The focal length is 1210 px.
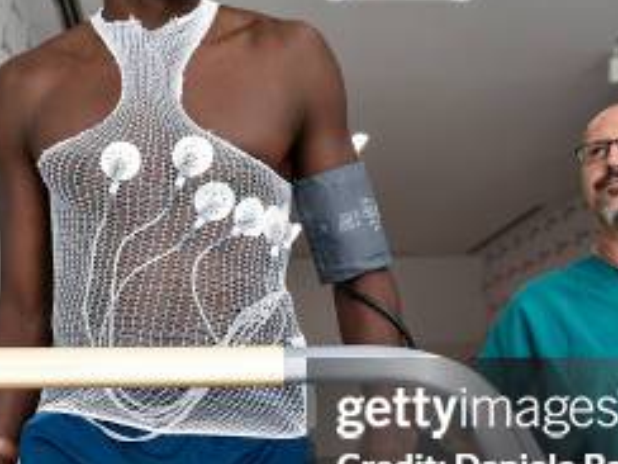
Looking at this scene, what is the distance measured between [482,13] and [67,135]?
4434 mm

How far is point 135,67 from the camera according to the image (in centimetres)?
137

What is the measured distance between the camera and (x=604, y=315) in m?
1.94

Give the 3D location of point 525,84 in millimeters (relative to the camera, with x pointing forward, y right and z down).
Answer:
(6708, 1151, -786)

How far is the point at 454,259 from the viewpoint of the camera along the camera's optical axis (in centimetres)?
1232

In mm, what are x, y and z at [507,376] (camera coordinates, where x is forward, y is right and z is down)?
(1586, 253, 187)

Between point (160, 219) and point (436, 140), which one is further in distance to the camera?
point (436, 140)

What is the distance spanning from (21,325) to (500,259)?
10326 mm

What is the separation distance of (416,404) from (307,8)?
4.50 meters

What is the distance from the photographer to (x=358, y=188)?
1360mm

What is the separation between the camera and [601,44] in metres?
6.17

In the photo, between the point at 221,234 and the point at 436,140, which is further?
the point at 436,140

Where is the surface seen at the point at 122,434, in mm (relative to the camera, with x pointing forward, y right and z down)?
(1240, -194, 212)

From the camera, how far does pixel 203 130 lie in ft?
4.36

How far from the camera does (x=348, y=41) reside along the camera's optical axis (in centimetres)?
585

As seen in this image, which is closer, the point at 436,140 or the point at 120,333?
the point at 120,333

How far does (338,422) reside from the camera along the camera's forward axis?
1203 millimetres

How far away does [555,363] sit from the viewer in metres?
1.86

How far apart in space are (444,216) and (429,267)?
2.05 metres

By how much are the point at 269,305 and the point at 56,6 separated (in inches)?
162

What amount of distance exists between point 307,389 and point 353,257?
0.15 metres
